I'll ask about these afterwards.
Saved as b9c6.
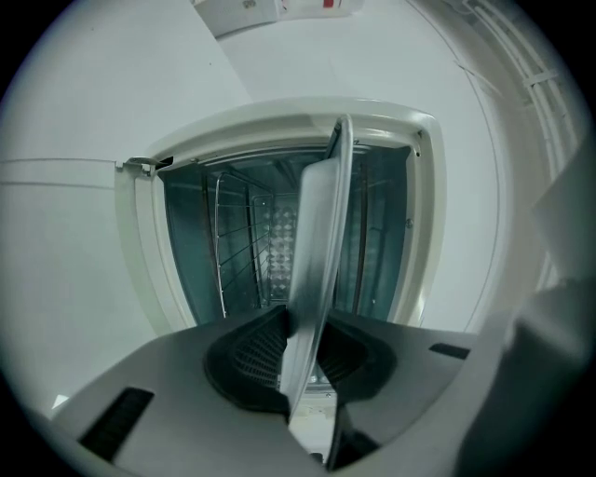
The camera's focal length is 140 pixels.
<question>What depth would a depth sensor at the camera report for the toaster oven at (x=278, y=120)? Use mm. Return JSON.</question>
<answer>{"result_mm": 72}</answer>
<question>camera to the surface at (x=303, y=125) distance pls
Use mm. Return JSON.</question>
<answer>{"result_mm": 73}</answer>
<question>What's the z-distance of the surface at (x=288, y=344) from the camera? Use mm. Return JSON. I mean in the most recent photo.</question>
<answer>{"result_mm": 95}</answer>
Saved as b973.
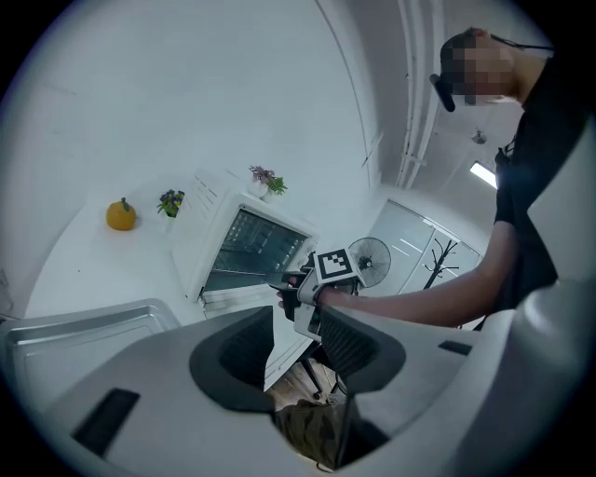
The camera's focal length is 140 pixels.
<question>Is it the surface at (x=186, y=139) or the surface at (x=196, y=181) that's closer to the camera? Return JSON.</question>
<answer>{"result": "surface at (x=196, y=181)"}</answer>
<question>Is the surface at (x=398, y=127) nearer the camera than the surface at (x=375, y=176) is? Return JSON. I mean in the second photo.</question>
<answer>{"result": true}</answer>
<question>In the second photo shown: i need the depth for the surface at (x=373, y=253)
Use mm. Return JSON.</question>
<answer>{"result_mm": 2023}</answer>
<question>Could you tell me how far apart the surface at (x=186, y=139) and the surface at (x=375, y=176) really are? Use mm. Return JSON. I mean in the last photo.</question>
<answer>{"result_mm": 2573}</answer>
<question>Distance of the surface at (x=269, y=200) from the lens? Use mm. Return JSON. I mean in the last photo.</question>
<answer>{"result_mm": 441}</answer>
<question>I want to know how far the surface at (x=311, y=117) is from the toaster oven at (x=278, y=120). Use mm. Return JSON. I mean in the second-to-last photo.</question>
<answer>{"result_mm": 20}</answer>
